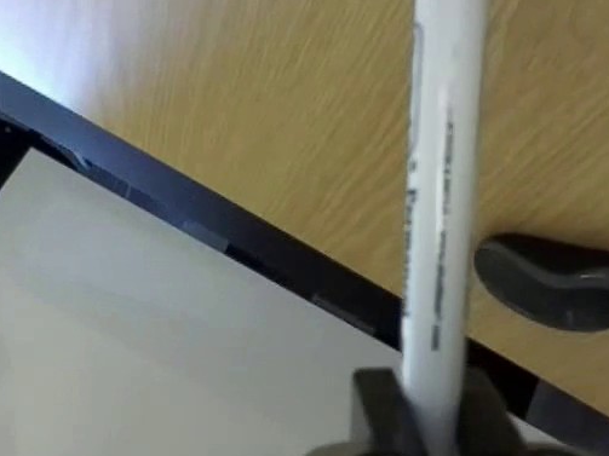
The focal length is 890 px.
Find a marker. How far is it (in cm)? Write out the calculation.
Location: (430, 364)
Endpoints: (406, 170), (477, 174)
Size in pixels = √((477 − 406)² + (174 − 170)²) = 71 px
Real size ≈ 1.1 cm
Depth = focal length × real size ÷ size in pixels = 890 × 1.1 ÷ 71 = 13.8 cm
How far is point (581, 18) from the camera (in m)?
0.378
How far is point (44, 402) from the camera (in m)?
0.795
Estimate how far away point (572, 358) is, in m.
0.611
